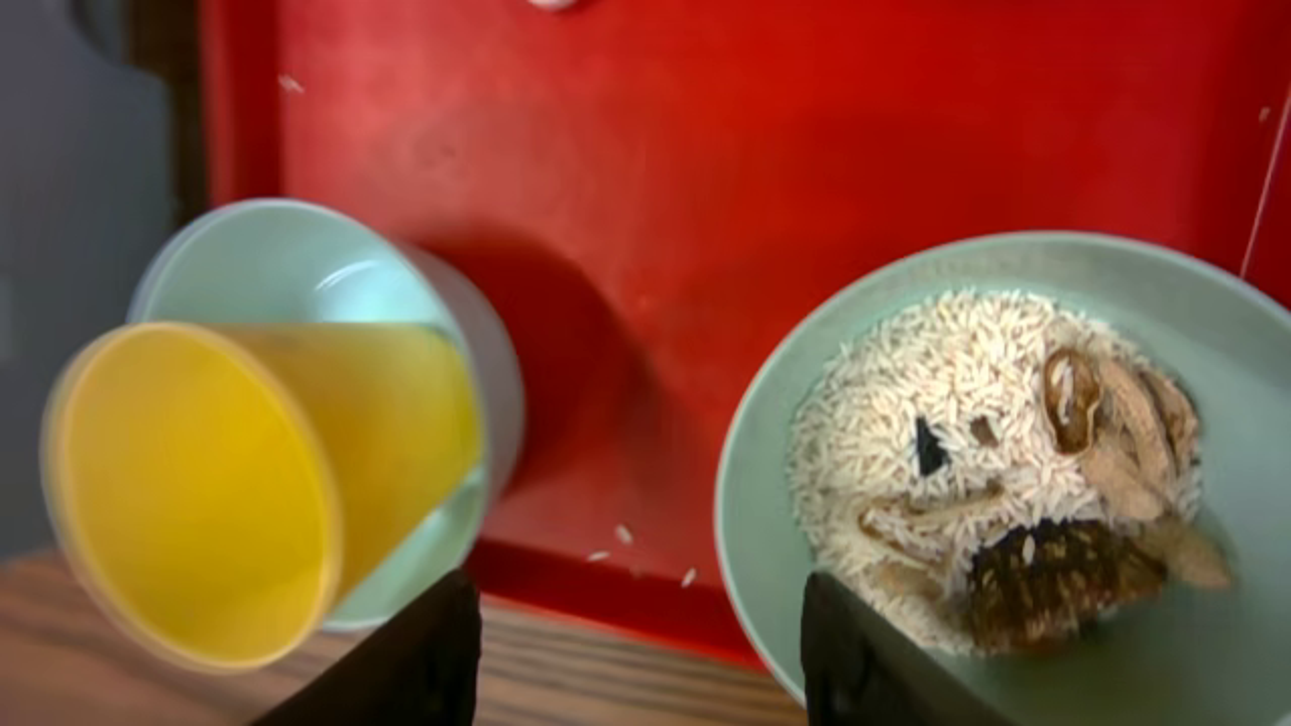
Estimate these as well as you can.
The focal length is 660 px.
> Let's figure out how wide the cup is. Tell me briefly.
A gripper closing on the cup needs an opening of about 8.9 cm.
